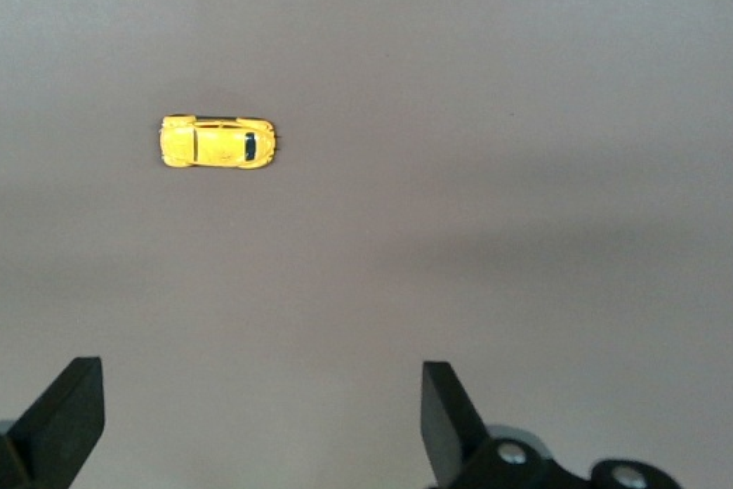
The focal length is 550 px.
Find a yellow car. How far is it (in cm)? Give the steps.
Location: (194, 141)
Edge pixels: (160, 140), (274, 142)
Size in pixels = √((274 − 160)² + (142 − 140)²) = 114 px
Real size ≈ 10.3 cm
Depth = focal length × real size ÷ size in pixels = 550 × 10.3 ÷ 114 = 49.7 cm
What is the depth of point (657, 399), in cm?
57.4
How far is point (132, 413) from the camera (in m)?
0.59
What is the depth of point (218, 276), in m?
0.55
